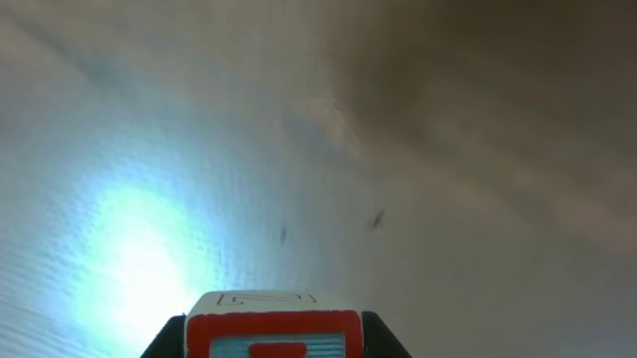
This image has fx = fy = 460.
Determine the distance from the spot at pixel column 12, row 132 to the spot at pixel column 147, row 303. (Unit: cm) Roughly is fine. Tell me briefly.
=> approx 9 cm
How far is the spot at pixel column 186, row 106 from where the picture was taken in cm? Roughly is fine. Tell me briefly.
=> 17 cm, roughly.
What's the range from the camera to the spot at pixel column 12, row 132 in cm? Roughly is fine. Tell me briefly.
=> Depth: 17 cm.
